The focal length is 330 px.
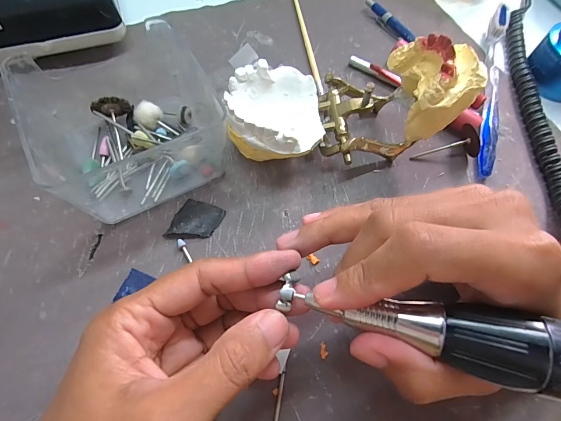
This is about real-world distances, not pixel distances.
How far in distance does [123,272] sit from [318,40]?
24.9 centimetres

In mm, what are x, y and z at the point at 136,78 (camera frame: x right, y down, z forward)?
(-110, -102, 253)

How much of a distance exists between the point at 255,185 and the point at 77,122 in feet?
0.44

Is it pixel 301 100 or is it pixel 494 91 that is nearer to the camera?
pixel 301 100

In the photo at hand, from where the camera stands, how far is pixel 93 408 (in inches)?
4.49

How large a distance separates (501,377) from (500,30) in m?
0.31

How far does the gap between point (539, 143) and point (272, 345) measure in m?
0.26

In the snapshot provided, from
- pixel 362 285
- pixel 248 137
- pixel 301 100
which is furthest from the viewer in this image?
pixel 301 100

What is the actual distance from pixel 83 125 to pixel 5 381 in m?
0.16

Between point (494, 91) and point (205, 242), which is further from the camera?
point (494, 91)

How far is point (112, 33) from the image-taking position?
25.4cm

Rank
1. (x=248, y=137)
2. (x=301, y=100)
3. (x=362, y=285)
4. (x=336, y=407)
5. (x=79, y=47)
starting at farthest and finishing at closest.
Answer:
1. (x=79, y=47)
2. (x=301, y=100)
3. (x=248, y=137)
4. (x=336, y=407)
5. (x=362, y=285)

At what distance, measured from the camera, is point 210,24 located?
291mm

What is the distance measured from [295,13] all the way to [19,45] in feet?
0.73

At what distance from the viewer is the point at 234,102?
0.20 m

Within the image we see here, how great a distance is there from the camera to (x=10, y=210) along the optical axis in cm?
21.1

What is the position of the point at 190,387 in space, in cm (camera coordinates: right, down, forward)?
(-3.0, 6.0, 11.4)

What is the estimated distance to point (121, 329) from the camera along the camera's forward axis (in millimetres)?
133

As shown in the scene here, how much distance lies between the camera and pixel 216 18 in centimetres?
29.6

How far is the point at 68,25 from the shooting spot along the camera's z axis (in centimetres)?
23.8

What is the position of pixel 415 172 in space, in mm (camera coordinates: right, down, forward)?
(100, -28, 239)

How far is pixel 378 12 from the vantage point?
30.5 cm
